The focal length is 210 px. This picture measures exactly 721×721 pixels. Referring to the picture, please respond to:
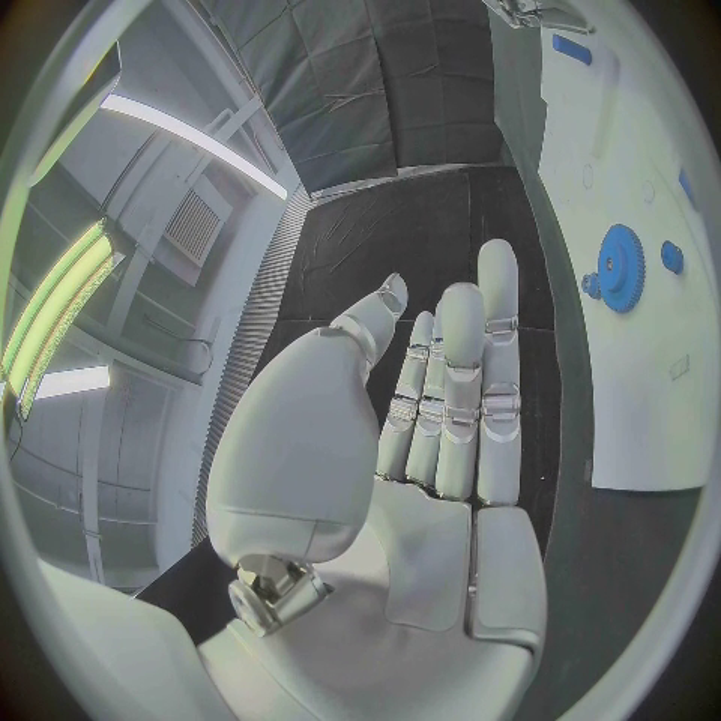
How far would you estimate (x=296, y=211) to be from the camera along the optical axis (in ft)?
4.770

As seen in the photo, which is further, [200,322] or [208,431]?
[200,322]

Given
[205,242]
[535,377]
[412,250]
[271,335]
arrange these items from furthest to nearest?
[205,242]
[271,335]
[412,250]
[535,377]

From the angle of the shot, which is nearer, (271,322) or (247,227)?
(271,322)

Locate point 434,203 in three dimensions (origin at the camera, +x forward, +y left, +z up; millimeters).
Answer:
(883, -357, 649)

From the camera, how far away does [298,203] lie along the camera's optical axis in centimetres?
149.5

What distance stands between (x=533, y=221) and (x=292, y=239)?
4.857ft

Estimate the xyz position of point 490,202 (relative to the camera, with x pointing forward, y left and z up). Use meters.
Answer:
(0.764, -0.613, 0.626)

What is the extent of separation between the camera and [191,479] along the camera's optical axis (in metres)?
1.064

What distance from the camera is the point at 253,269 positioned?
143.1cm

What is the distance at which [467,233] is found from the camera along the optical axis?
766mm

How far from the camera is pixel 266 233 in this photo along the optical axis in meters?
1.538

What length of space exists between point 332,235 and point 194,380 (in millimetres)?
1384

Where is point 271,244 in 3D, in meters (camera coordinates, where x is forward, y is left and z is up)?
(1.464, 0.773, 0.780)

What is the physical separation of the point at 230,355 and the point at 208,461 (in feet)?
1.984

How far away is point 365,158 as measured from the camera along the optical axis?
999mm

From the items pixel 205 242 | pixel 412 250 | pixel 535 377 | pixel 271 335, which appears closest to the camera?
pixel 535 377

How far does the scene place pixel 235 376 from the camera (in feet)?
3.749

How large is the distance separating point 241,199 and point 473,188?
2238 millimetres

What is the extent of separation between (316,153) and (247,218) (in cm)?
113.9

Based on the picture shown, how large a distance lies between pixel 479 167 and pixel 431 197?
367mm

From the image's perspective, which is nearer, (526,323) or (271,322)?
(526,323)

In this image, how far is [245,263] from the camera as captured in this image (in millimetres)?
1483
